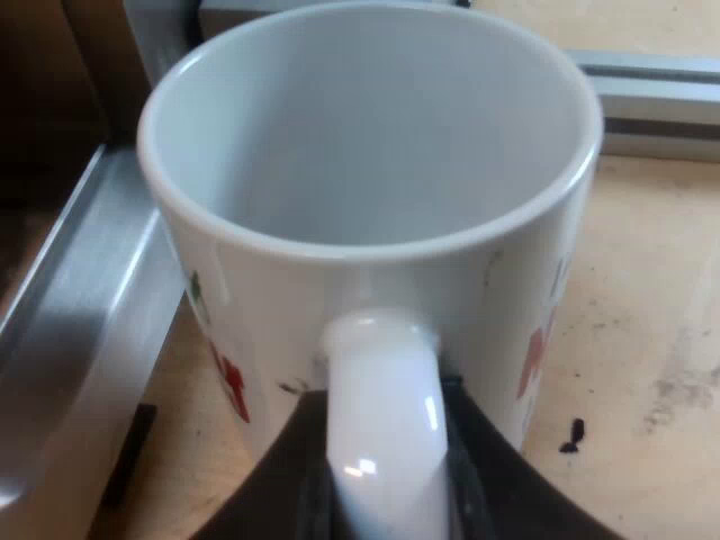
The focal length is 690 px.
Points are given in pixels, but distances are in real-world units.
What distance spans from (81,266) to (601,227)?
187mm

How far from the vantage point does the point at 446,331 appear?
116 mm

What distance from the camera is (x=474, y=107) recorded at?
15.6 cm

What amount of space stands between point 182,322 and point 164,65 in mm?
89

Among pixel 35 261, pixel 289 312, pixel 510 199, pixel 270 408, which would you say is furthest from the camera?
pixel 35 261

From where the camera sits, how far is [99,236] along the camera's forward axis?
203 mm

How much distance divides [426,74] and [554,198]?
0.057 metres

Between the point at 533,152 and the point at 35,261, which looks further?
the point at 35,261

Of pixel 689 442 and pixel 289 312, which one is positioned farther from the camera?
pixel 689 442

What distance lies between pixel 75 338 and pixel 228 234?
0.318 ft

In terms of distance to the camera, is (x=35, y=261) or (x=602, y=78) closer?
(x=35, y=261)

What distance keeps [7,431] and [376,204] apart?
10.7 centimetres

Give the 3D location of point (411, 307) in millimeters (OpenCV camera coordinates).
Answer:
(7, 4, 110)

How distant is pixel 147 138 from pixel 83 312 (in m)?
0.081

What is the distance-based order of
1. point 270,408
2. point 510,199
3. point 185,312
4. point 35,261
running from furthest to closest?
point 185,312 → point 35,261 → point 510,199 → point 270,408

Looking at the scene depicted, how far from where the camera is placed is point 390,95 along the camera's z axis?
0.532 ft

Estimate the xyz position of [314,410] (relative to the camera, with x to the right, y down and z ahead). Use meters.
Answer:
(-0.008, 0.018, 0.097)

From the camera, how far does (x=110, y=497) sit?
0.211 metres

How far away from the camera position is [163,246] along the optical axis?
212mm

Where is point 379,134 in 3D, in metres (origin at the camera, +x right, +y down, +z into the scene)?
(0.002, -0.037, 0.170)

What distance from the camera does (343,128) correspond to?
169 millimetres

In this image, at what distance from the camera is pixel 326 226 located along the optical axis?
0.184m

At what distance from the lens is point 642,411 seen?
22.2 cm
